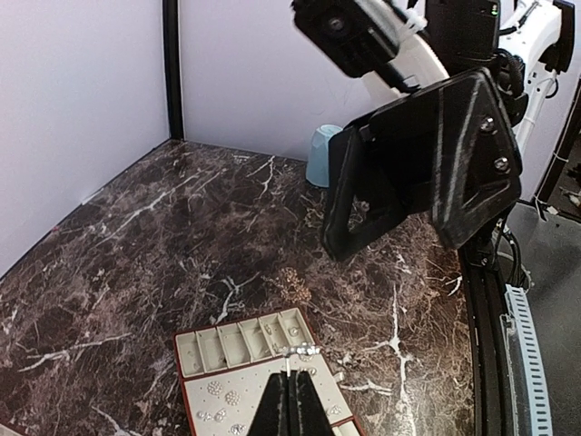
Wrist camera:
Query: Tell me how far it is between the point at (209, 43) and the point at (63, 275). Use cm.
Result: About 62.0 cm.
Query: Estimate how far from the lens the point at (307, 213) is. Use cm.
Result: That's 55.2 cm.
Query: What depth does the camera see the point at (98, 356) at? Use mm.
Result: Depth: 302 mm.
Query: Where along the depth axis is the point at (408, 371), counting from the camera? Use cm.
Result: 31.6 cm.
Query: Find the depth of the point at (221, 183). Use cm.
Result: It's about 61.6 cm away.
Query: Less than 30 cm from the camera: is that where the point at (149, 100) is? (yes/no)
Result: no
